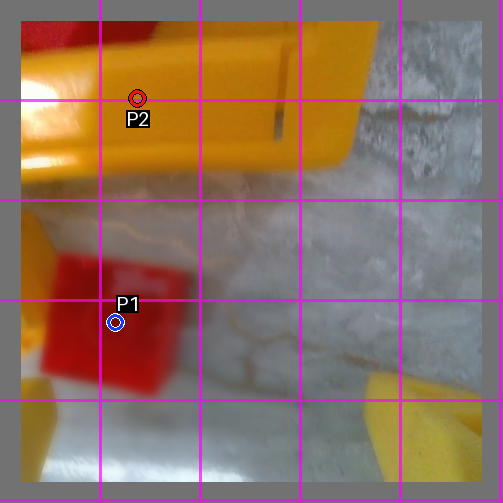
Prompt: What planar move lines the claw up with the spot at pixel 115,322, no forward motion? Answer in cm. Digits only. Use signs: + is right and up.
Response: (-2.5, +1.2)

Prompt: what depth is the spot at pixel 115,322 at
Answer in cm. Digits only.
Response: 10.1

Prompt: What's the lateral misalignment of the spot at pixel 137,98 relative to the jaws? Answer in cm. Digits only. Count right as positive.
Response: -1.5

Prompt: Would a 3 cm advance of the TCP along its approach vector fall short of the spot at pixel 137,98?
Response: No.

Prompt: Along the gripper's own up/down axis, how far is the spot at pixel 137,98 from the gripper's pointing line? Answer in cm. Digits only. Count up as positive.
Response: +6.8

